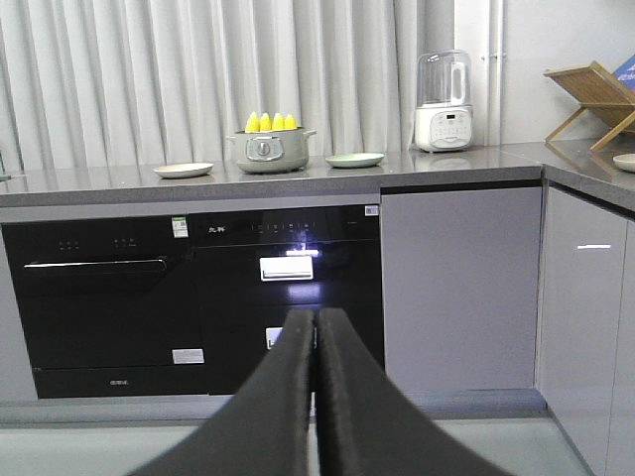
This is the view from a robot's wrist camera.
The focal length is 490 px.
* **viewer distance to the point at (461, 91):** 180.3 cm
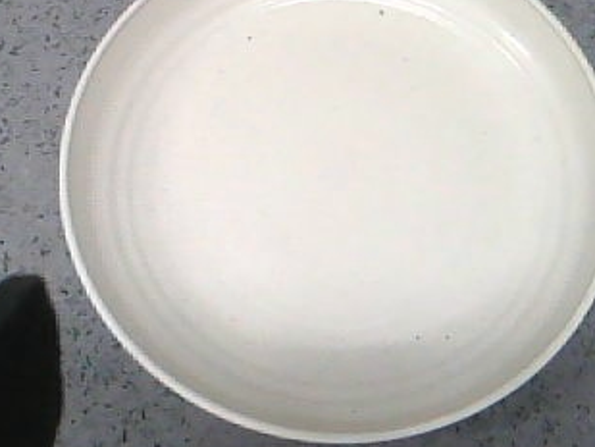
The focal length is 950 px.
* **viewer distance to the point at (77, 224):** 32.7 cm
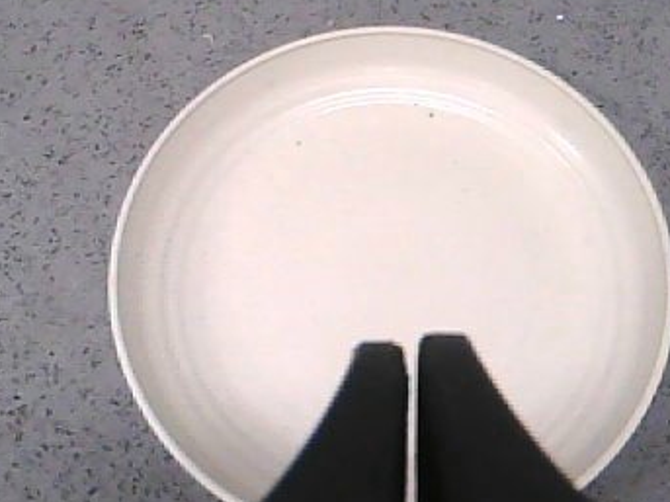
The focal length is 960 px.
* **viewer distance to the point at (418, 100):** 38.1 cm
